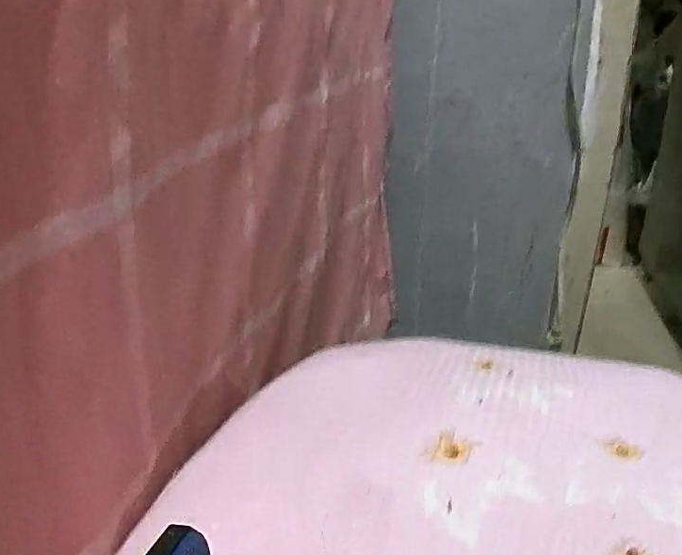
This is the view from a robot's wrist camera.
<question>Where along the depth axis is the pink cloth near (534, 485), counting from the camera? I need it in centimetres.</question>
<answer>18 cm</answer>
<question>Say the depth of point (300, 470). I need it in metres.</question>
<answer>0.19 m</answer>
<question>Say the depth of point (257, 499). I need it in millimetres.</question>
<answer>184 mm</answer>
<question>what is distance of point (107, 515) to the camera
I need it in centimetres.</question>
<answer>18 cm</answer>
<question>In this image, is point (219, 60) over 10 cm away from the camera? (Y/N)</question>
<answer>Y</answer>
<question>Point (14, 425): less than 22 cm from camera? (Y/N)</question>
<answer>Y</answer>
